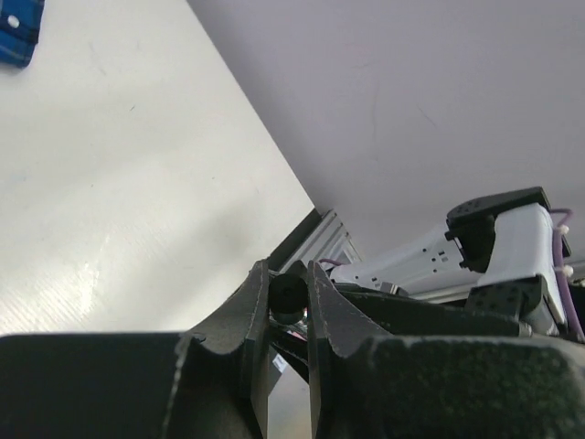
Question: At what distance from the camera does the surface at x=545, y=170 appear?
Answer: 25.2 in

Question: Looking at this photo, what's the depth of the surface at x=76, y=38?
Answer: 21.5 in

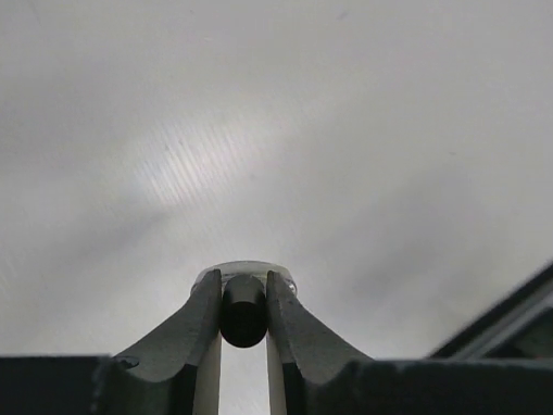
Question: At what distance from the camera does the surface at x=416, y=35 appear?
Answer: 16.0 in

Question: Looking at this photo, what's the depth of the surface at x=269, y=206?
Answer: 14.4 in

